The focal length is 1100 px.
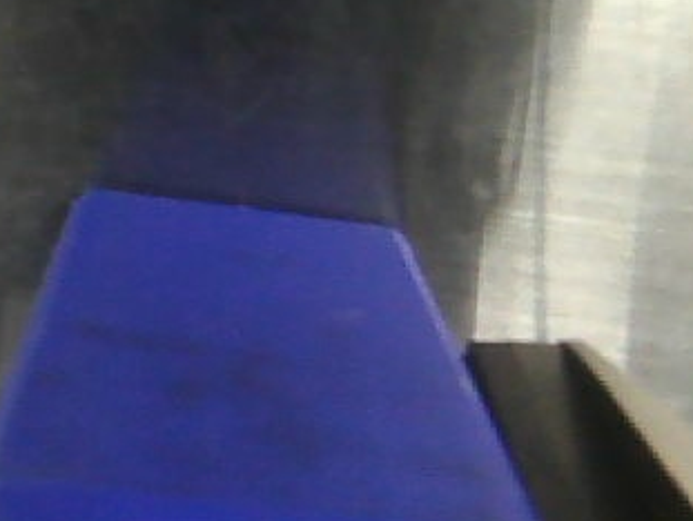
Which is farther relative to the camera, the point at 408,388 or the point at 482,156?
the point at 482,156

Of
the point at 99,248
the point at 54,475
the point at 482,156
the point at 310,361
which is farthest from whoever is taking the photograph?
the point at 482,156

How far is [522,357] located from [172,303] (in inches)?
1.33

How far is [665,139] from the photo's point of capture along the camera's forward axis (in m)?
0.146

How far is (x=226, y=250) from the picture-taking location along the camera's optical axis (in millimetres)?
128

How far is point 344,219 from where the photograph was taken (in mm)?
146

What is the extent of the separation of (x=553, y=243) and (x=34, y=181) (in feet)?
0.225

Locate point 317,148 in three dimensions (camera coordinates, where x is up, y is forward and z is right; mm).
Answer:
(14, 142, -4)

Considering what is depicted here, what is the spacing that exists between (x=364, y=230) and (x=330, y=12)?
1.11 inches

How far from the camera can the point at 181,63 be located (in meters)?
0.135

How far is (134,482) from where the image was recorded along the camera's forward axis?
7.5 cm

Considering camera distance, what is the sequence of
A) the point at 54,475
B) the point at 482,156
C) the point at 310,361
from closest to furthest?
the point at 54,475 < the point at 310,361 < the point at 482,156

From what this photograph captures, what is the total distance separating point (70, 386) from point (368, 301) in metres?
0.039

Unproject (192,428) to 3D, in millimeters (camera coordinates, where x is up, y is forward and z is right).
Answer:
(-12, 82, -11)

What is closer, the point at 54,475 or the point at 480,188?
the point at 54,475

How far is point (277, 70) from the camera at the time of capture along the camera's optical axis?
0.448ft

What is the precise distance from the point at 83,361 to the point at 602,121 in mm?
81

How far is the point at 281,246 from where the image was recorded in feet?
0.434

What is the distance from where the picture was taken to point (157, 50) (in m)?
0.134

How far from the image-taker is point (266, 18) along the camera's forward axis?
0.134 meters

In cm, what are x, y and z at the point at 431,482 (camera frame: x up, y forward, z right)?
(-1.5, 8.0, 0.6)

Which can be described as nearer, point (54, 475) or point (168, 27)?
point (54, 475)

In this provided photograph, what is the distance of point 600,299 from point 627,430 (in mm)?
60
